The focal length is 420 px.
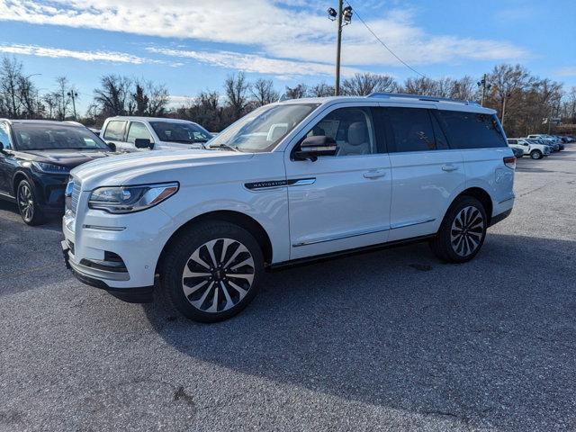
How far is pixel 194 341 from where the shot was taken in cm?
324

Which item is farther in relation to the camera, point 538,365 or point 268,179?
point 268,179

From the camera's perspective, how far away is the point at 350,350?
311cm

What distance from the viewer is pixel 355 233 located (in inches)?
163

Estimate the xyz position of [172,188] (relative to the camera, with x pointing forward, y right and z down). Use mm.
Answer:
(3180, -880, -209)

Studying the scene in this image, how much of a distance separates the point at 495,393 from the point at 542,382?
387mm

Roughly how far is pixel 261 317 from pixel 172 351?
0.85 metres

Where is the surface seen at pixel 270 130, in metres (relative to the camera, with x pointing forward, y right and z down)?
(4.04, -0.17, -0.83)

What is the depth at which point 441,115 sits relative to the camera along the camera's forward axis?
4.97 metres

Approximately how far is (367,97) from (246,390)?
3.15m

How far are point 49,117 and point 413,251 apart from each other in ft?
259

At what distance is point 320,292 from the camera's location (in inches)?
167

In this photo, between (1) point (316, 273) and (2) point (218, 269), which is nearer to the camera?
(2) point (218, 269)

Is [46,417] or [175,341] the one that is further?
[175,341]

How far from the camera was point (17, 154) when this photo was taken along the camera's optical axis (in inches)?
285

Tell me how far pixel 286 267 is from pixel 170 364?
4.43ft

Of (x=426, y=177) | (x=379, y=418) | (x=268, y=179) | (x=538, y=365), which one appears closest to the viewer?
(x=379, y=418)

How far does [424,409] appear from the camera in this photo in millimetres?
2465

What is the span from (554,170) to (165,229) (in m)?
23.5

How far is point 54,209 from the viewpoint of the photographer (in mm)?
6672

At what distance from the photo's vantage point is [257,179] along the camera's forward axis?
11.5 ft

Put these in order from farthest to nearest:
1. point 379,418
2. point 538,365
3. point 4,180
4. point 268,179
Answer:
point 4,180 > point 268,179 > point 538,365 > point 379,418

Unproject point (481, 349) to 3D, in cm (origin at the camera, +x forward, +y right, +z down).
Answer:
(312, 145, 100)
